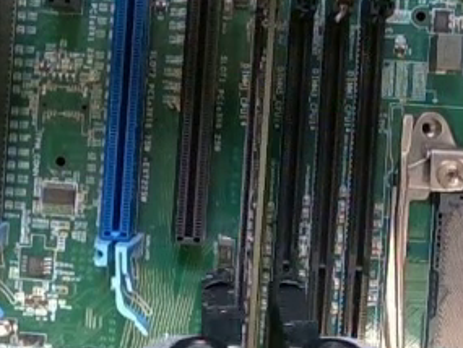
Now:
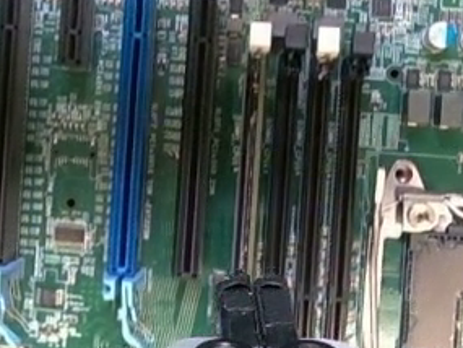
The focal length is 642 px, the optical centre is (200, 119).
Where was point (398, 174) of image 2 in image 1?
[425, 128]
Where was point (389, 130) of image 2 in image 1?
[414, 80]
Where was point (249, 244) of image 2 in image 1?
[258, 207]
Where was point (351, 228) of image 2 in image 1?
[373, 188]
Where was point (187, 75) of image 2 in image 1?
[189, 18]
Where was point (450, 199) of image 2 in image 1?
out of view
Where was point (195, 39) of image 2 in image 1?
out of view
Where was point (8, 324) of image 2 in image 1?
out of view
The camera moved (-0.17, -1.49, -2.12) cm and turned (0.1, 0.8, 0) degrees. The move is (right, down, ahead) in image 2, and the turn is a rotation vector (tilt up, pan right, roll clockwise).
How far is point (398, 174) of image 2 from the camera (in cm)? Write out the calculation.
Match in image 1: (425, 128)
Lens distortion: small
With the camera's turn undone = (425, 128) rotated by (-0.1, -0.8, 0) degrees = (415, 129)
Disparity in y = 129 - 174 = -45 px
Pixels from centre = 129 - 119 = 10 px
Depth = (focal length * move down - pixels from centre * move ahead) / disparity = (642 * (-1.49) - 10 * (-2.12)) / (-45) = (-956.58 - (-21.2)) / (-45) = -935.38 / (-45) = 20.8 cm
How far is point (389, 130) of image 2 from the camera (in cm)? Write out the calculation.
Match in image 1: (414, 80)
Lens distortion: small
With the camera's turn undone = (414, 80) rotated by (-0.1, -0.8, 0) degrees = (404, 81)
Disparity in y = 81 - 130 = -49 px
Pixels from centre = 81 - 119 = -38 px
Depth = (focal length * move down - pixels from centre * move ahead) / disparity = (642 * (-1.49) - (-38) * (-2.12)) / (-49) = (-956.58 - 80.56) / (-49) = -1037.14 / (-49) = 21.2 cm
